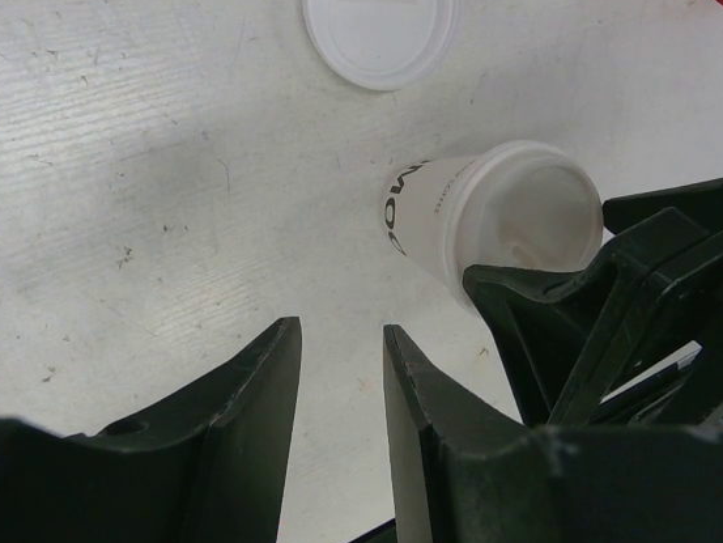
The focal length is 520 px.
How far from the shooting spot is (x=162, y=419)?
7.7cm

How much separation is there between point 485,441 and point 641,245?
0.07 metres

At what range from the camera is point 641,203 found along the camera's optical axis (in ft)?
0.75

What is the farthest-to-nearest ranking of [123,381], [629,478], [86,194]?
1. [123,381]
2. [86,194]
3. [629,478]

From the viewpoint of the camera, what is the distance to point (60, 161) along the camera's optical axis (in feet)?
0.86

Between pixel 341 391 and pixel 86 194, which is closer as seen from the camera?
pixel 86 194

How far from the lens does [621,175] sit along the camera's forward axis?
0.41m

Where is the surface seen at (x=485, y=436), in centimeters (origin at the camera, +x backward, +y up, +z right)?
(-7.1, -2.3, 1.7)

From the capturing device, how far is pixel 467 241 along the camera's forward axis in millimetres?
233

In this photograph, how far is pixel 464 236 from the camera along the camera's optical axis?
0.764ft

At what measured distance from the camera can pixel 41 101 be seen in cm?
25.2

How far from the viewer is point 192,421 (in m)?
0.08

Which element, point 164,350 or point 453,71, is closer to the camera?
point 164,350

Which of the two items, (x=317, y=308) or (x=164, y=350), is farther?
(x=317, y=308)

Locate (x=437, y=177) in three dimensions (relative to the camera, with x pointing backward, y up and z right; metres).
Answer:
(-0.274, 0.050, 0.040)

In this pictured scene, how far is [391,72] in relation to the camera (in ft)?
1.01

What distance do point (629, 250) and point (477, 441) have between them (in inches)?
2.72

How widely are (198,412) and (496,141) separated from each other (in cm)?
32.2

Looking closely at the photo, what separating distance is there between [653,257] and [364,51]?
9.20 inches

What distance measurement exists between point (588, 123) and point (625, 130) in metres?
0.04

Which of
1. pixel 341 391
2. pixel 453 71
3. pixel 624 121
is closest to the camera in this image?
pixel 453 71

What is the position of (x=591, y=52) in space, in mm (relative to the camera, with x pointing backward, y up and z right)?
(-371, 158, 166)

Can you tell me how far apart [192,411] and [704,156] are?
19.53 inches
